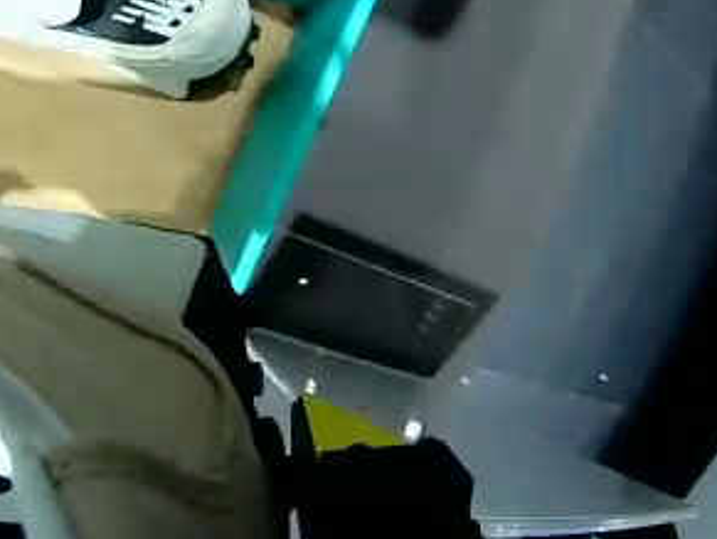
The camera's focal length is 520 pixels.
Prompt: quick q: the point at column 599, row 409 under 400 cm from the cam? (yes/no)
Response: Yes.

